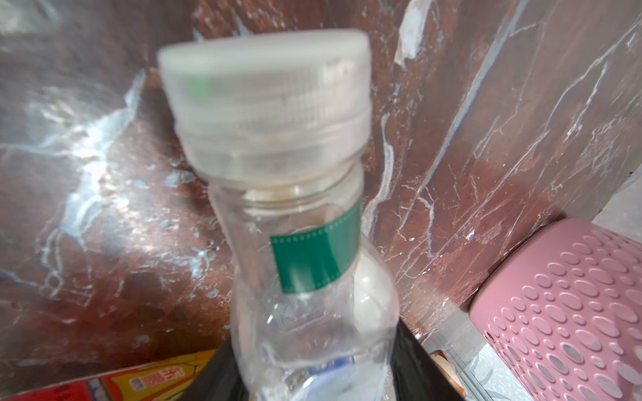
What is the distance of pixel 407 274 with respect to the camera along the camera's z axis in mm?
190

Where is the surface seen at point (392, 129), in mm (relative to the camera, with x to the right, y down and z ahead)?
(33, -30, 104)

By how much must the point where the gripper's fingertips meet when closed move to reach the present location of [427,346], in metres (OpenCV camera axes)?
(0.171, 0.166, 0.262)

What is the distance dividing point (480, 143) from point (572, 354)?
9.48 inches

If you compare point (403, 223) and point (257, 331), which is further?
point (403, 223)

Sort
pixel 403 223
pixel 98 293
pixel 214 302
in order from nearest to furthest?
pixel 98 293 < pixel 214 302 < pixel 403 223

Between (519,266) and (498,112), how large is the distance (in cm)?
22.8

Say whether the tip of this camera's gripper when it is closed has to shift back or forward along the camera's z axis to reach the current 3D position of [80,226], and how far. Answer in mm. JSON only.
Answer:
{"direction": "back", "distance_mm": 23}

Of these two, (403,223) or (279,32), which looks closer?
(279,32)

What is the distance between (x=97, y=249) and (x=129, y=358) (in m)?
0.065

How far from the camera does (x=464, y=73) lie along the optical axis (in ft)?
0.343

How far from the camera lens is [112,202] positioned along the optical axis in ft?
0.235

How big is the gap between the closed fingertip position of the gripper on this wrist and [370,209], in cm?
6.3

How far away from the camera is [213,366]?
0.220ft

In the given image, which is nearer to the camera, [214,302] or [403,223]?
[214,302]

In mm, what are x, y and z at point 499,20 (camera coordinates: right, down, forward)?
(78, -73, 98)

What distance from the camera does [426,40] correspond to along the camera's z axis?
8.8cm

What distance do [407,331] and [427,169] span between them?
0.273 ft

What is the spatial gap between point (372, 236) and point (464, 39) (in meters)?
0.100

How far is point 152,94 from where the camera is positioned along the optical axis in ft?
0.205

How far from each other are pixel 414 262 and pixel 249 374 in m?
0.151

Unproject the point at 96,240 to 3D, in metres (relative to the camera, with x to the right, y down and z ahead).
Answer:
(-0.075, 0.013, 0.075)

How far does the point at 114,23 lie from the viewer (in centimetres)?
5.3

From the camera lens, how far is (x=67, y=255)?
74 mm

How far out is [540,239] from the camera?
0.887ft

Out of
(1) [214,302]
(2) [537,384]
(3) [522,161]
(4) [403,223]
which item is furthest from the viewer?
(2) [537,384]

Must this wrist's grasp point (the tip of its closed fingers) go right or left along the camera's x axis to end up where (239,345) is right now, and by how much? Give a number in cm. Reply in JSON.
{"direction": "left", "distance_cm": 2.6}
